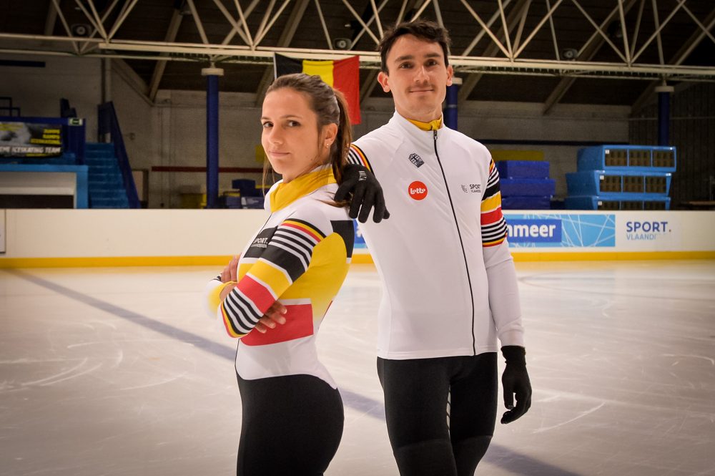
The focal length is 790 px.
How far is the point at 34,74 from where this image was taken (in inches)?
842

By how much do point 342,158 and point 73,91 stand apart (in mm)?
21656

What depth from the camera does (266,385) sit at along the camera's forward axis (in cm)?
166

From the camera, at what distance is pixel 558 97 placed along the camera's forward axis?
86.8 feet

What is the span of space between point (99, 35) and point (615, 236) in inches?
539

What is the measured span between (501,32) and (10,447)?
20886 millimetres

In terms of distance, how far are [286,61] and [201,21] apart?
744 cm

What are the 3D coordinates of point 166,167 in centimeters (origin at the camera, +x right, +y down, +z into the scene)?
(-604, -224, 2483)

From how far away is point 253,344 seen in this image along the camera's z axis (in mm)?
1677

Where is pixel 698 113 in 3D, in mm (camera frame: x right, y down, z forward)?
(11337, -4131, 26094)

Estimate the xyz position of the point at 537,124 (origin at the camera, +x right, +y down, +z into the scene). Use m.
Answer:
(6.26, -3.94, 27.38)

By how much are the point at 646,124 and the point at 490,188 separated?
2705 centimetres

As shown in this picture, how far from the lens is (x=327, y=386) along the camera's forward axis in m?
1.71

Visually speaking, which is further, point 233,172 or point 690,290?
point 233,172

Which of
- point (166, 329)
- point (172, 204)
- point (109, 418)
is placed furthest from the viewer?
point (172, 204)

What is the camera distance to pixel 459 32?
22484 millimetres

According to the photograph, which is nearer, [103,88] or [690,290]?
[690,290]

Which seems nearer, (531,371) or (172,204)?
(531,371)

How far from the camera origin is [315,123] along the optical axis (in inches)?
70.6

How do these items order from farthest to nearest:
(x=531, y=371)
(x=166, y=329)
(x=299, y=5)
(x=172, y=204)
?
(x=172, y=204)
(x=299, y=5)
(x=166, y=329)
(x=531, y=371)

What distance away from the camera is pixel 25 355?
5734 millimetres

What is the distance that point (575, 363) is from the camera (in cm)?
544

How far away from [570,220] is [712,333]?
9.60 meters
